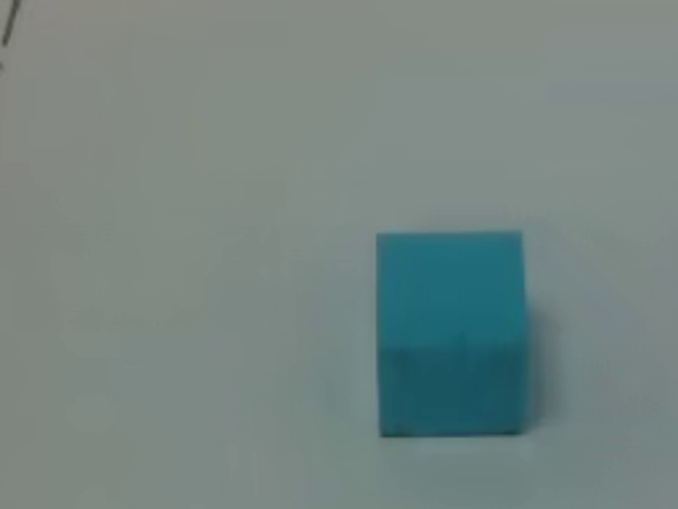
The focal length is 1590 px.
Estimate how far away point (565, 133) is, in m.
0.490
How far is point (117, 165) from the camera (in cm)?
48.6
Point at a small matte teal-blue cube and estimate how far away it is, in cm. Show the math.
Location: (448, 287)
Edge pixels: (455, 234), (455, 433)
Size in pixels = 433 - 234 = 199 px
Physical size ≈ 5.1 cm
Distance from the camera = focal length * physical size / size in pixels = 1590 * 5.1 / 199 = 40.7 cm
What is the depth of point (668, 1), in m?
0.529
